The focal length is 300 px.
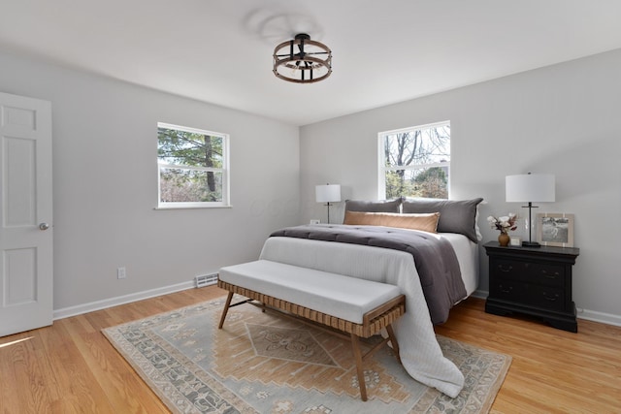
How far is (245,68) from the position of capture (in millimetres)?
2975

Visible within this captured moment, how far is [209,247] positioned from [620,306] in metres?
4.34

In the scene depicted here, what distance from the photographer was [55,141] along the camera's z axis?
9.34 feet

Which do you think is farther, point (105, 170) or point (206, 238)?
point (206, 238)

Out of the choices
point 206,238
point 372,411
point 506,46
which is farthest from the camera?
point 206,238

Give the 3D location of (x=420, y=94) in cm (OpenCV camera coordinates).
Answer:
(137, -140, 374)

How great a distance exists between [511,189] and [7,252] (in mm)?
4486

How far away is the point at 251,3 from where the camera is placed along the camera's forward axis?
2010mm

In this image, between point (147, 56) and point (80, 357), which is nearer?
point (80, 357)

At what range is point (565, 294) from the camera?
101 inches

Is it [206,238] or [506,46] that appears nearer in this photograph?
[506,46]

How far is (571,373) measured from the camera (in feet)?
6.30

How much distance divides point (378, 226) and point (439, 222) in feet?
2.13

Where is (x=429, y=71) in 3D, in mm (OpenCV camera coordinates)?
(1206, -1378, 3055)

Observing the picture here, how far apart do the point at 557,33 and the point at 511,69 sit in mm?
651

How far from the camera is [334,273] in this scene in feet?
7.98

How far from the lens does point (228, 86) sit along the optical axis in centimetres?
344

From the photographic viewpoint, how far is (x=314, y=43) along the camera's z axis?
2.19m

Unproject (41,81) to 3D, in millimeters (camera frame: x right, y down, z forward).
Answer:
(-2484, -1155, 2777)

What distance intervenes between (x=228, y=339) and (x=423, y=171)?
3054 mm

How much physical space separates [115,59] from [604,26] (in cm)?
404

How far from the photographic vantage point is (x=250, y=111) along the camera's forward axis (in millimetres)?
4441

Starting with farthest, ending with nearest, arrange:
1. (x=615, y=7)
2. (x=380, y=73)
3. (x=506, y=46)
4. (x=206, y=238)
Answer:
(x=206, y=238) → (x=380, y=73) → (x=506, y=46) → (x=615, y=7)
